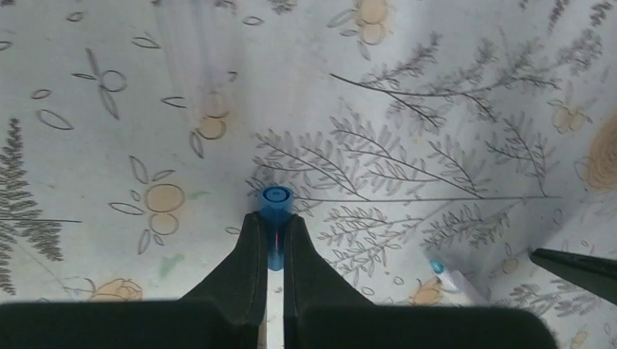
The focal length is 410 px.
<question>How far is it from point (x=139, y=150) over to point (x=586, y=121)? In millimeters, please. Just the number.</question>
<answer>191</answer>
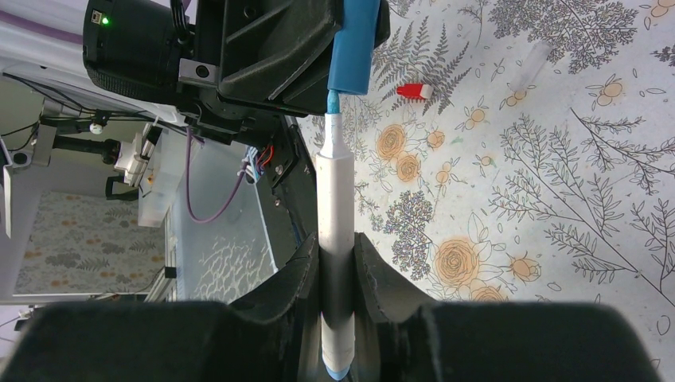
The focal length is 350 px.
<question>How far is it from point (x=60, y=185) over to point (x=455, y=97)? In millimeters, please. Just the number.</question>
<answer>2710</answer>
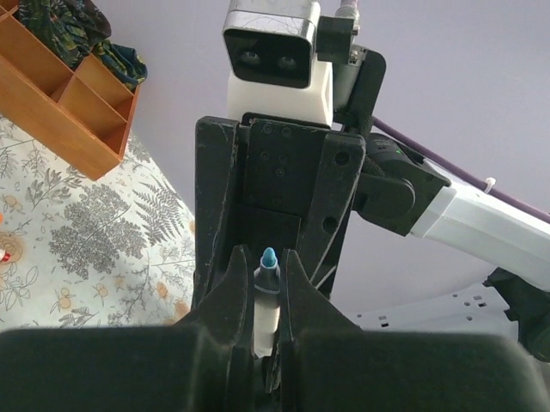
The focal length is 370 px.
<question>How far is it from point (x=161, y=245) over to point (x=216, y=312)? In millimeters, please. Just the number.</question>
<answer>450</answer>
